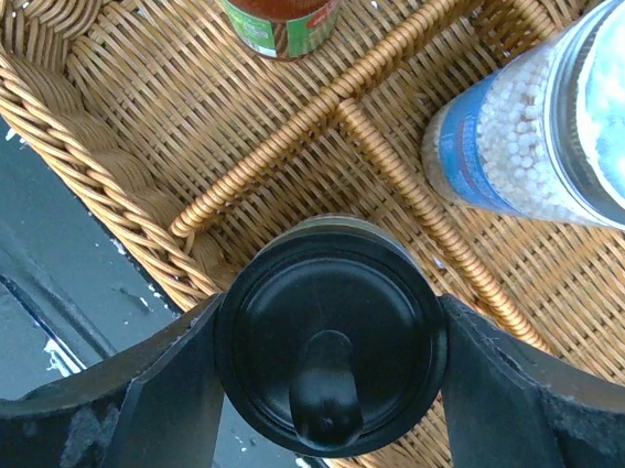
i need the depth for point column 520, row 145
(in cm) 12.9 cm
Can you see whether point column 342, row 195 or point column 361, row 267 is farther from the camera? point column 342, row 195
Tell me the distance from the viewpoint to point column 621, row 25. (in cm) 9.7 cm
